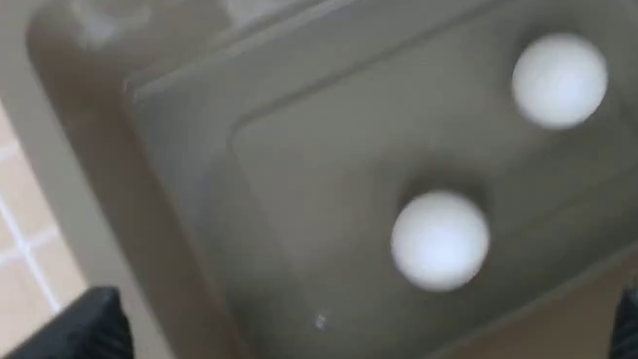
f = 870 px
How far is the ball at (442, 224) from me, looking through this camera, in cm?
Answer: 34.6
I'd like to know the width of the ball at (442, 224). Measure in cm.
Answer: 3.9
